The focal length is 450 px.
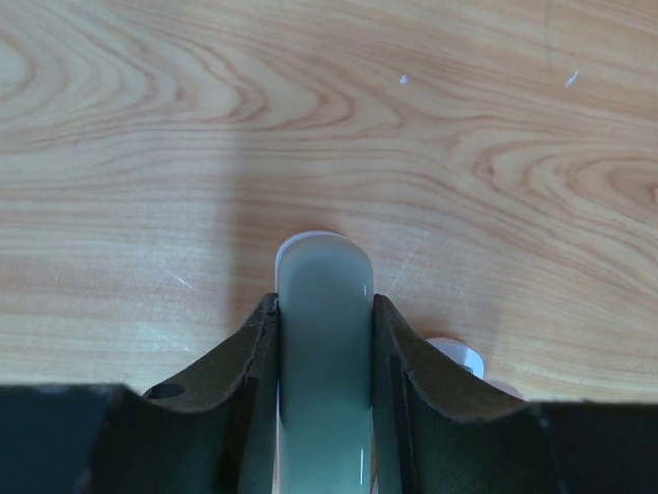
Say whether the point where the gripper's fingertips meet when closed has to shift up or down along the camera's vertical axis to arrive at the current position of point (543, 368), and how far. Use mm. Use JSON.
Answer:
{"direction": "down", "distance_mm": 31}

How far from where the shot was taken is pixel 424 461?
0.204ft

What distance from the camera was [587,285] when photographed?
0.176 metres

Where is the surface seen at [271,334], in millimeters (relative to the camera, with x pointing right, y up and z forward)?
(-14, -21, 107)

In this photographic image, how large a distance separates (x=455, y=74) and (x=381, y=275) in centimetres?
7.5

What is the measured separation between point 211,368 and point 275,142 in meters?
0.087

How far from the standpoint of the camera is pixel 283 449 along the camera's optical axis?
0.396 ft

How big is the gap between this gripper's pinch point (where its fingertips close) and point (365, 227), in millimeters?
30

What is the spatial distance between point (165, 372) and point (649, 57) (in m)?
0.213

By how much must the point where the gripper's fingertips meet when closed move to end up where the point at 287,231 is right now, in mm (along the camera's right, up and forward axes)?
(-14, 24, 6)

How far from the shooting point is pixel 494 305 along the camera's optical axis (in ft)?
0.563

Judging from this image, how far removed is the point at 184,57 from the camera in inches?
5.58

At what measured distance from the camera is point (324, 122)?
151 mm

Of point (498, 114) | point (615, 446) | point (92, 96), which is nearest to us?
point (615, 446)

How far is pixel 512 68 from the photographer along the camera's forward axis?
15.8 centimetres

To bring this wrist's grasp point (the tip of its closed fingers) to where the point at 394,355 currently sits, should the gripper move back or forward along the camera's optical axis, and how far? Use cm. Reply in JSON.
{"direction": "back", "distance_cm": 5.5}

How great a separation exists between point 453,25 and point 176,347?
14.8 centimetres

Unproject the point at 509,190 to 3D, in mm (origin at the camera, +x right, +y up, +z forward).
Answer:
(67, 21, 165)

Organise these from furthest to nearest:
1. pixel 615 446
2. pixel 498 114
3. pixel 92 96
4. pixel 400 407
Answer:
pixel 498 114 → pixel 92 96 → pixel 400 407 → pixel 615 446

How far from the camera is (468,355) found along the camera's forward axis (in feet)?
0.540

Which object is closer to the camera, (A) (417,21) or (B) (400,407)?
(B) (400,407)

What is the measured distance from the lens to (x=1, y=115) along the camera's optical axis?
13.7cm

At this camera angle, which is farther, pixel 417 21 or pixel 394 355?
pixel 417 21

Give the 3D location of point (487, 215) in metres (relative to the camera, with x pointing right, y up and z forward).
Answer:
(0.059, 0.012, 0.165)

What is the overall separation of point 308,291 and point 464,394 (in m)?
0.057

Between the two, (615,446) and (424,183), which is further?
(424,183)

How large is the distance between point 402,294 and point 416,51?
86mm
